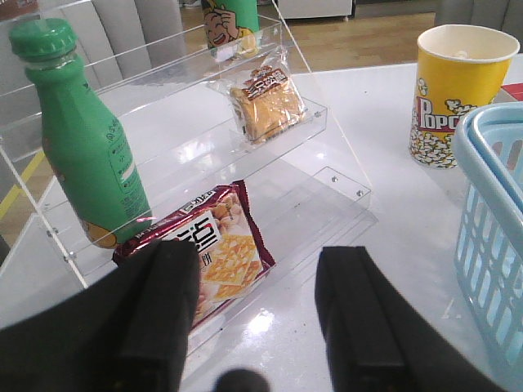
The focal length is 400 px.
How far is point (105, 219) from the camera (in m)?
0.366
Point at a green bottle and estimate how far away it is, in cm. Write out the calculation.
Location: (84, 140)
Edges: (26, 22), (129, 236)
Apparent size = sqrt((129 - 26)^2 + (236 - 22)^2) = 237 px
Physical size ≈ 19.4 cm
Distance from the camera = focal length * physical size / apparent size = 400 * 19.4 / 237 = 32.7 cm
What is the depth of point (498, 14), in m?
1.450
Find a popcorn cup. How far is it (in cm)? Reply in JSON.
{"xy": [463, 59], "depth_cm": 48.1}
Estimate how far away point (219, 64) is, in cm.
46.5
